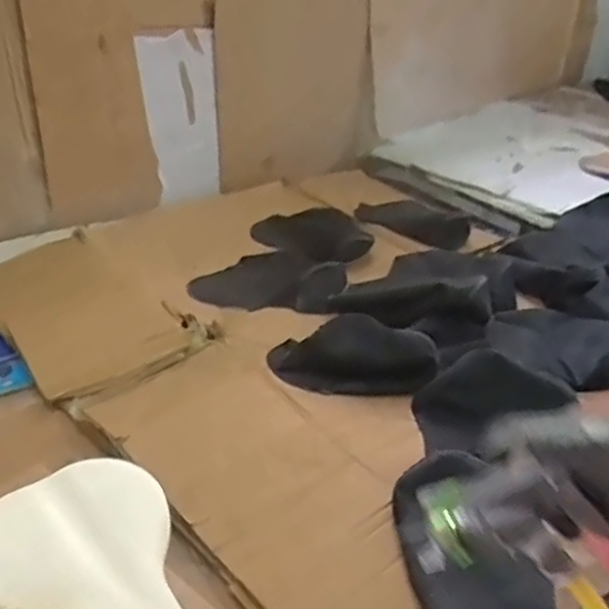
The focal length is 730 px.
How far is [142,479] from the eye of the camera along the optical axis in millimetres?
732

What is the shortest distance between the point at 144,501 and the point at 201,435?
201 millimetres

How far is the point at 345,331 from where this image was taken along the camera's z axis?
1065 millimetres

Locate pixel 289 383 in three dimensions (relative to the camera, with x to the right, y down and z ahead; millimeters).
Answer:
(-22, 114, 1042)

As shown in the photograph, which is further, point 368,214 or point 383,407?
point 368,214

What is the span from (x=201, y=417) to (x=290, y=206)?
0.71m

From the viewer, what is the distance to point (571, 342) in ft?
3.72

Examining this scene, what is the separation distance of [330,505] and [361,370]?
0.25 meters

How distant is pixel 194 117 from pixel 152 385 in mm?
759

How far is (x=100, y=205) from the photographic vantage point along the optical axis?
1.51 meters

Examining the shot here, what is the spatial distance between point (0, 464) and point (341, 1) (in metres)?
1.21

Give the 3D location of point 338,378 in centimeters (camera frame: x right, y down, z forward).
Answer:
(4.9, 10.9, 106.0)

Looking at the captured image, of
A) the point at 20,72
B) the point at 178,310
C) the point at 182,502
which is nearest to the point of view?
the point at 182,502

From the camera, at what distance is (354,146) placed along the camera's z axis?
167.8cm

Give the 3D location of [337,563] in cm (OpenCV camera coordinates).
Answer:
(3.7, 29.1, 79.6)

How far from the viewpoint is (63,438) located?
92.3 cm

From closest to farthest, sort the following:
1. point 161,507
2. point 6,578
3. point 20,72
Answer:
1. point 6,578
2. point 161,507
3. point 20,72

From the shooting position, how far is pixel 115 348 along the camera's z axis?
1.07m

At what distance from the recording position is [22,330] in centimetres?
109.1

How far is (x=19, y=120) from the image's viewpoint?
1375 millimetres

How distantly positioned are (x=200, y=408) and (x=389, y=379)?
28.1 cm

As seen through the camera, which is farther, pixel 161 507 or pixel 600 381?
pixel 600 381

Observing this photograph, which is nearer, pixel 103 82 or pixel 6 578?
pixel 6 578
